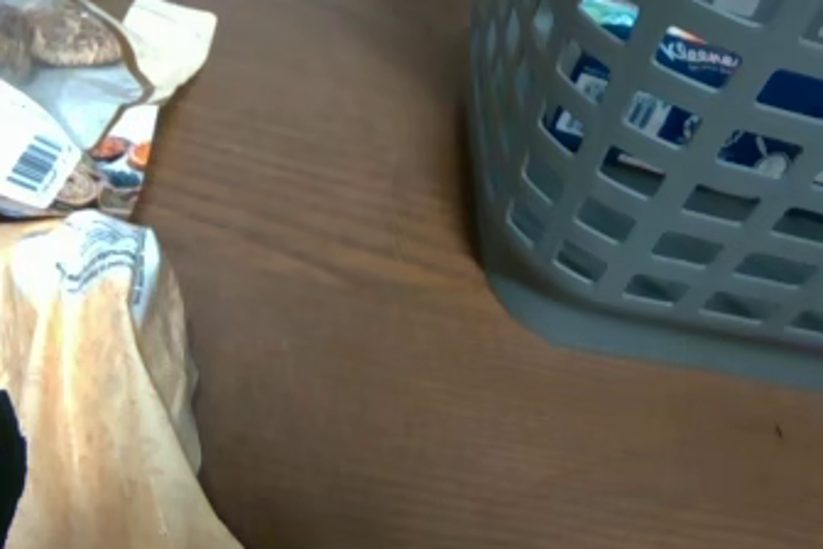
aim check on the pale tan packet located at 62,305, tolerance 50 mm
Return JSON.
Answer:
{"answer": false}
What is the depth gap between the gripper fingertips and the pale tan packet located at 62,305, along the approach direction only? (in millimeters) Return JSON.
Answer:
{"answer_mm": 104}
